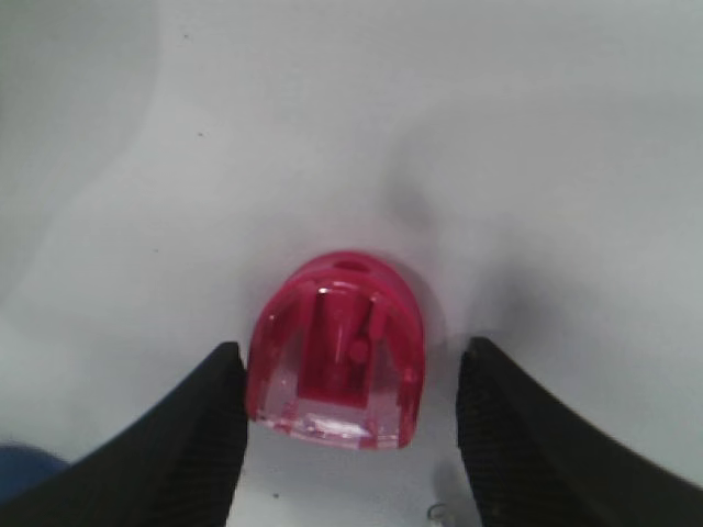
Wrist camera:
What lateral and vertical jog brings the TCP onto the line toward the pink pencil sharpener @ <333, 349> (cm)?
0.3 cm left and 0.7 cm up
